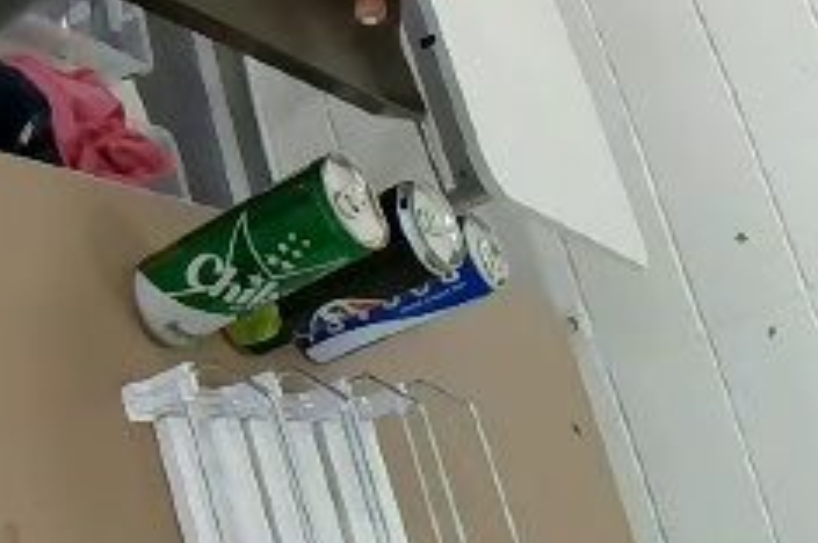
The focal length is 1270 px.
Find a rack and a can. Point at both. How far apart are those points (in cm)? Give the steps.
Rack: pixel (346, 509), depth ≈ 73.2 cm
Can: pixel (308, 224), depth ≈ 58.3 cm
Difference in the image plane ≈ 14.9 cm
Depth difference = 73.2 - 58.3 = 14.9 cm
Total distance = √(difference in the image plane² + depth difference²) = √(14.9² + 14.9²) = 21.1 cm
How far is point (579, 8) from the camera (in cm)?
229.3
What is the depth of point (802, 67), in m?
2.139
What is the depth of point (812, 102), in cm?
212.7
